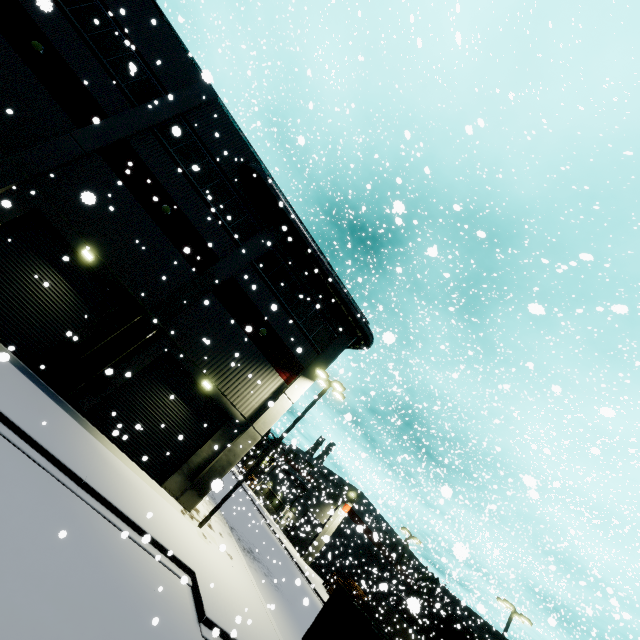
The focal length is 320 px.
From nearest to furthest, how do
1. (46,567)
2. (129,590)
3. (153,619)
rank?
1. (46,567)
2. (153,619)
3. (129,590)

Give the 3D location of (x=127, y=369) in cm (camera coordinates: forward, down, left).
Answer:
(1505, 233, 905)

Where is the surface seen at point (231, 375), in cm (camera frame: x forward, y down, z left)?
(1744, 302, 482)

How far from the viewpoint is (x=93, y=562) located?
7.61 metres

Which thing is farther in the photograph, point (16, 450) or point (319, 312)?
point (319, 312)

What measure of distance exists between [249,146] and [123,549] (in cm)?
1895

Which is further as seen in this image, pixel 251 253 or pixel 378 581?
pixel 378 581

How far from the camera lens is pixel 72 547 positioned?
7.41 m

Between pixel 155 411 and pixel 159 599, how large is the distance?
28.5 feet

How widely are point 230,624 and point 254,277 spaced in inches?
576

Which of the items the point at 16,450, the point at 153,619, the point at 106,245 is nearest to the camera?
the point at 153,619

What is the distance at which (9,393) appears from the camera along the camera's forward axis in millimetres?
10070

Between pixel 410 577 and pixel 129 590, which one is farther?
pixel 410 577

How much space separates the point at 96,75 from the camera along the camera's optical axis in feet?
48.8

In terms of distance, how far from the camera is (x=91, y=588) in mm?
6895

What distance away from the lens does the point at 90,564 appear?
24.5 ft

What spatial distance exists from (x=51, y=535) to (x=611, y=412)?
36.6ft

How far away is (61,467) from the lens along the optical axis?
9.42 m

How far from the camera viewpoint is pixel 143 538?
5.14 meters

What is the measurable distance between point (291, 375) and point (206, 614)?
36.9ft

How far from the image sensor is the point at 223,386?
677 inches

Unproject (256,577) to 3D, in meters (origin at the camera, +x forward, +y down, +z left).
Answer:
(18.03, 14.51, 3.58)

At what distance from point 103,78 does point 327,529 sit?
163ft
